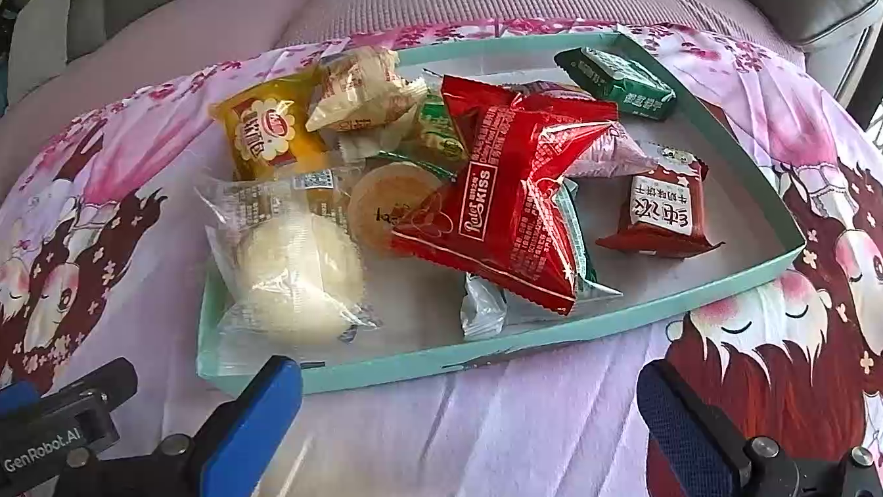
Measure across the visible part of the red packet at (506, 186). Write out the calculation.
Physical size: about 7.5 cm
Edges: (480, 277), (534, 94)
Size in the image = sqrt((534 - 480)^2 + (277 - 94)^2) = 191 px
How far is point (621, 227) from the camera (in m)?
0.183
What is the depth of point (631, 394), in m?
0.148
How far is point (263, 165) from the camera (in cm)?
18.0
